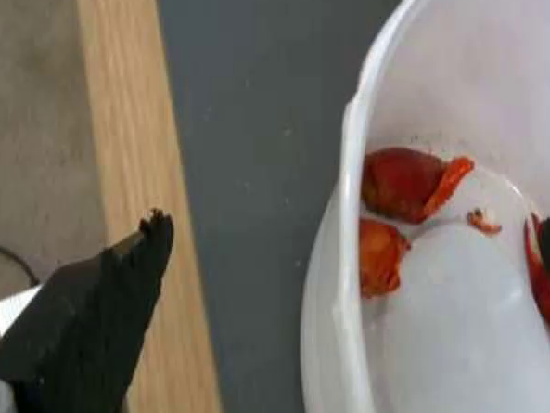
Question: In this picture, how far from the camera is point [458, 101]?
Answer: 0.237 m

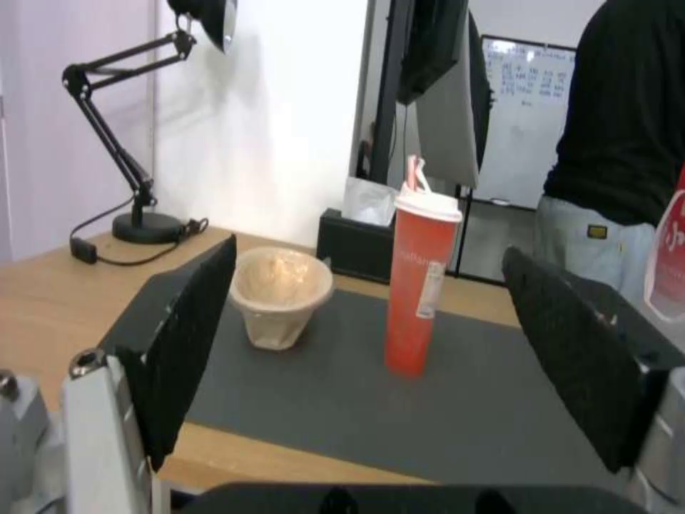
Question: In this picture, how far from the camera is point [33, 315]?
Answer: 0.448 m

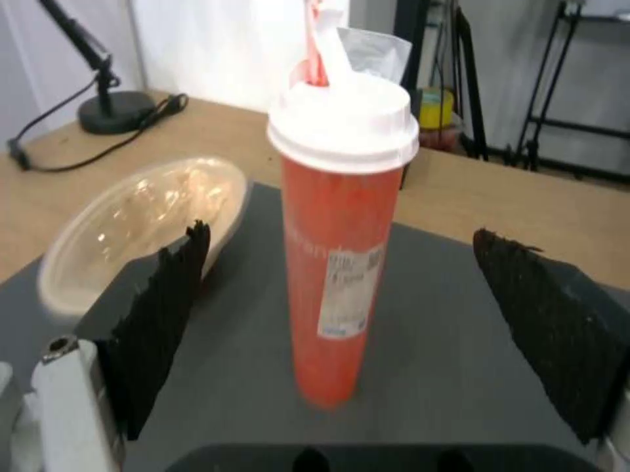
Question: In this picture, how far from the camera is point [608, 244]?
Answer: 0.424 m

